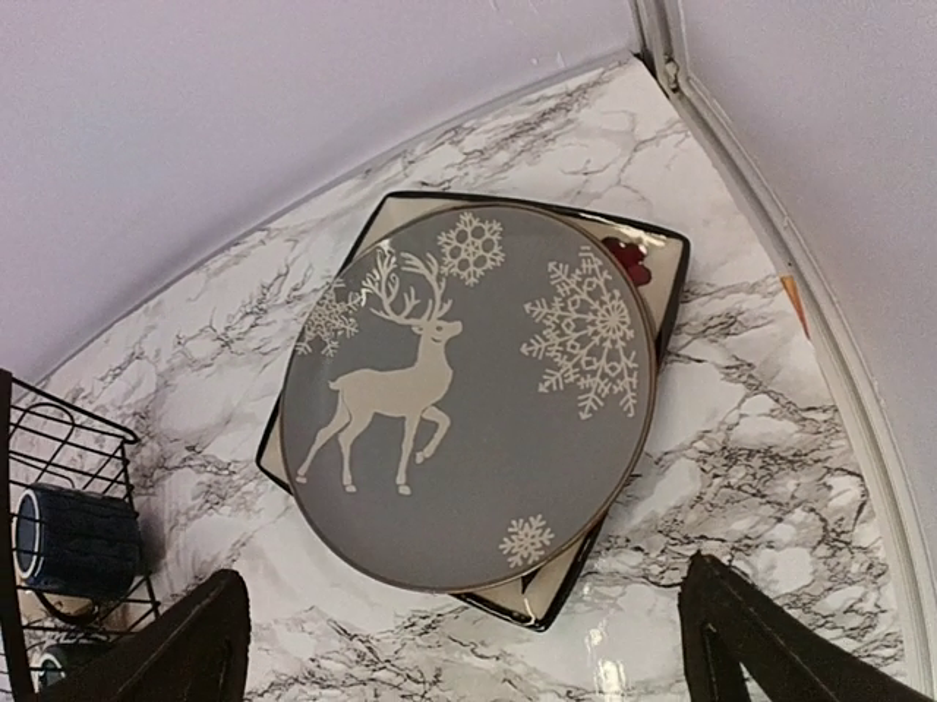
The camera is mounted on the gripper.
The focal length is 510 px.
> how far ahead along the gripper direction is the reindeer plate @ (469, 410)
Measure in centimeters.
15.5 cm.
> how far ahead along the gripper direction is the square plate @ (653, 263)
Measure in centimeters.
17.7 cm.
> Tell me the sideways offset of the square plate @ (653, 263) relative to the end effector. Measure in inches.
Right by 4.0 in.
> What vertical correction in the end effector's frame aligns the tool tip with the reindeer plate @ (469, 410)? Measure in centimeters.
Down by 5.3 cm.
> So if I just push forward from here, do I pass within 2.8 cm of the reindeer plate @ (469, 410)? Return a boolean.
False
